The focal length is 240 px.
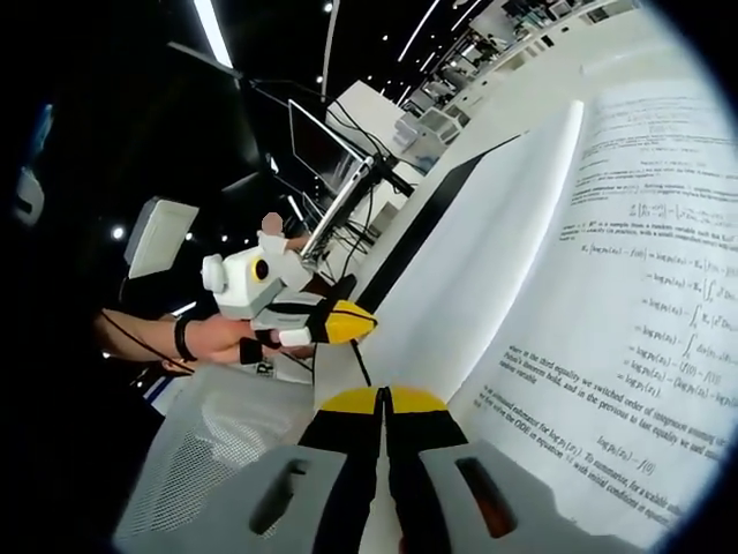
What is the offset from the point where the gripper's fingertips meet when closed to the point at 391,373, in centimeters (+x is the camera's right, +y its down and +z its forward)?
(0.5, 0.2, 3.6)

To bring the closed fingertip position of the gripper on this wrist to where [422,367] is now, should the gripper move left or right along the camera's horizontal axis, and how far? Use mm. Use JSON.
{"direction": "right", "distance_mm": 22}

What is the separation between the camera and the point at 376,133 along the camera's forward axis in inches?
147.74

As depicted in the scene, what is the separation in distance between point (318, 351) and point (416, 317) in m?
0.270

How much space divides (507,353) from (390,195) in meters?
2.078

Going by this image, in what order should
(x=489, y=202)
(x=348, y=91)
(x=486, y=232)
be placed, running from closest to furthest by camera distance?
(x=486, y=232), (x=489, y=202), (x=348, y=91)

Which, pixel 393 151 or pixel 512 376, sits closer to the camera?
pixel 512 376

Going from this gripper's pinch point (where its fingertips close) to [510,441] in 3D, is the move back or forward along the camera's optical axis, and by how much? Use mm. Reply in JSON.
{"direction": "back", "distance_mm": 65}

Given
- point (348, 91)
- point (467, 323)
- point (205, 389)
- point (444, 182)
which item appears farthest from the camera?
point (348, 91)

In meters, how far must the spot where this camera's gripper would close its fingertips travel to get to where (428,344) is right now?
0.041

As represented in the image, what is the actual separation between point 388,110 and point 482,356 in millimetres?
4876

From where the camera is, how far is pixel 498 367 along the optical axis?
87 mm

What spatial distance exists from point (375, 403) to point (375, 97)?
510.8 centimetres

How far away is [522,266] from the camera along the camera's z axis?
10.9 centimetres

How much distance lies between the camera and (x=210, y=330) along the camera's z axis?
0.246 m

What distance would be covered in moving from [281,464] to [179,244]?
3646 millimetres

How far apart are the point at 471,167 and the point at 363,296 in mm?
248

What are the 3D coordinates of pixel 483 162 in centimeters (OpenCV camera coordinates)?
(13.9, -16.0, 27.3)

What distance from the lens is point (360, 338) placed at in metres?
0.258

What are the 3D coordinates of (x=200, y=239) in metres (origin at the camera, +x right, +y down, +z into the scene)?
(-2.804, -0.676, 3.025)

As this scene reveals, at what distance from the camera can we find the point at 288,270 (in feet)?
7.291

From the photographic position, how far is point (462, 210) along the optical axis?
0.777 feet

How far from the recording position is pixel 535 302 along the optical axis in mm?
89

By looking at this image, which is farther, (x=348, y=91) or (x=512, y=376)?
(x=348, y=91)

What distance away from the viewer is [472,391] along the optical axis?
0.092m

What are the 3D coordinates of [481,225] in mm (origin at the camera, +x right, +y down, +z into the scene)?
(83, -46, 181)

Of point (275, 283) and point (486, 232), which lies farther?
point (275, 283)
